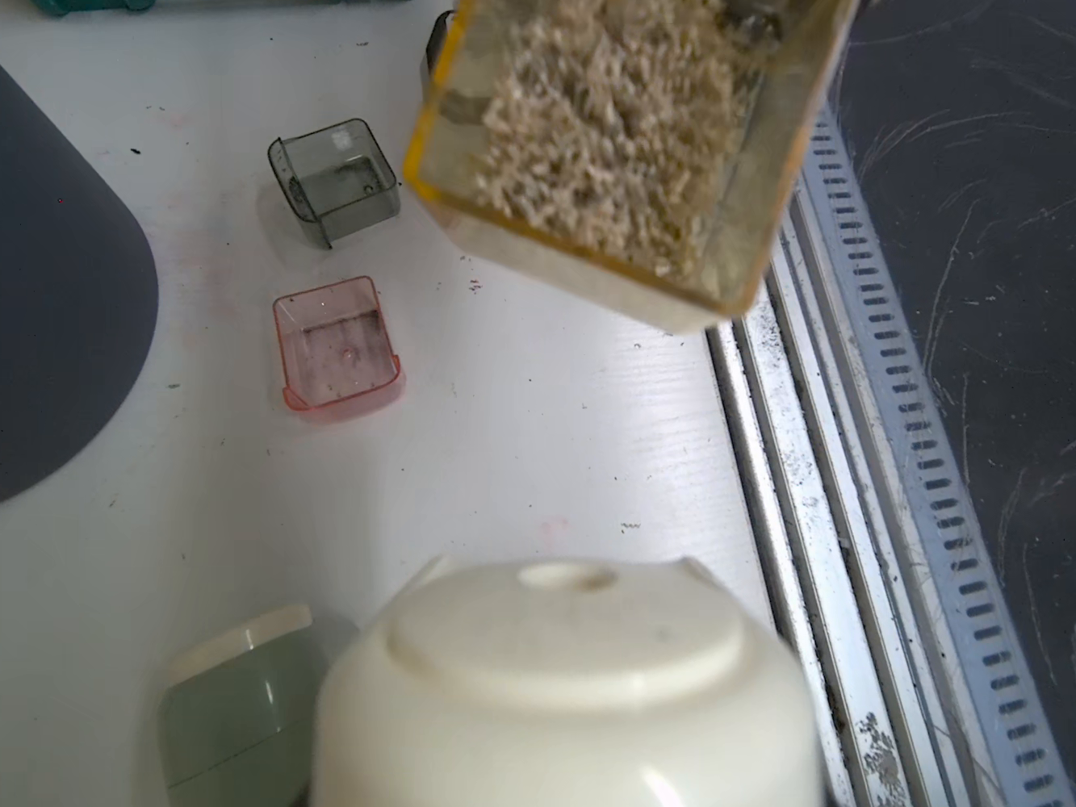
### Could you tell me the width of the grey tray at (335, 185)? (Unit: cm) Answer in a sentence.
The true width of the grey tray at (335, 185) is 6.2 centimeters.

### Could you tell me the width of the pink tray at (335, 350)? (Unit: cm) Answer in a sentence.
The true width of the pink tray at (335, 350) is 5.7 centimeters.

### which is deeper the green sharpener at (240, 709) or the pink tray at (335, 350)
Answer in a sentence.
Of the green sharpener at (240, 709) and the pink tray at (335, 350), the one farther from the camera is the pink tray.

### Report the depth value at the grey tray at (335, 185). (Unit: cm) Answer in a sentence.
The grey tray at (335, 185) appears at a camera distance of 32.0 centimeters.

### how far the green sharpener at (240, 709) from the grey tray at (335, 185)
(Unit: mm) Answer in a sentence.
Measured in 3D, the distance from the green sharpener at (240, 709) to the grey tray at (335, 185) is 255 millimeters.

